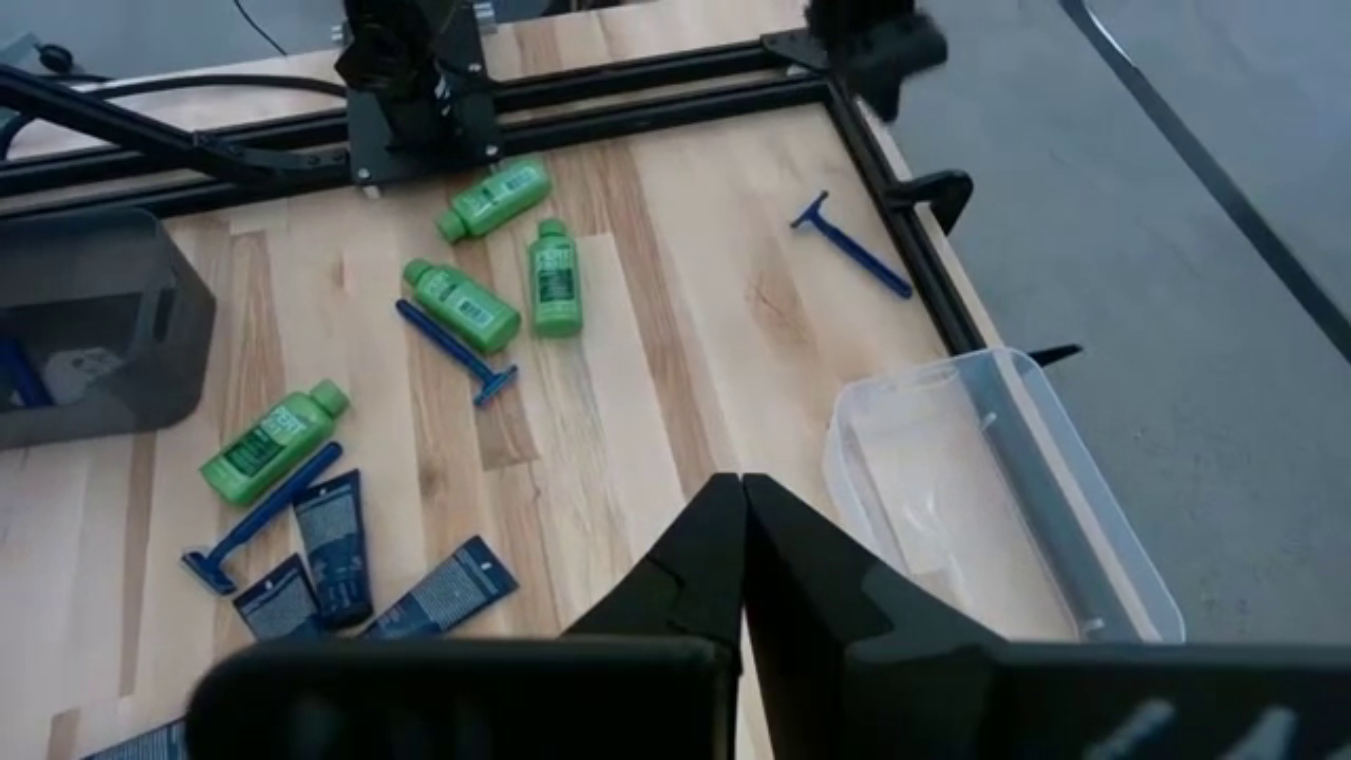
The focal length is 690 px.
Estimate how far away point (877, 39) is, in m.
0.384
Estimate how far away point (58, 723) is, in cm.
40.2
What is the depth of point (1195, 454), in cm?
145.5
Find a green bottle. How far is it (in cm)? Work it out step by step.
Pixel: (292, 429)
Edges: (260, 420), (297, 463)
Size in pixels = sqrt((297 - 260)^2 + (463 - 420)^2) = 57 px
True size ≈ 3.9 cm
Distance = focal length * true size / size in pixels = 690 * 3.9 / 57 = 47.2 cm
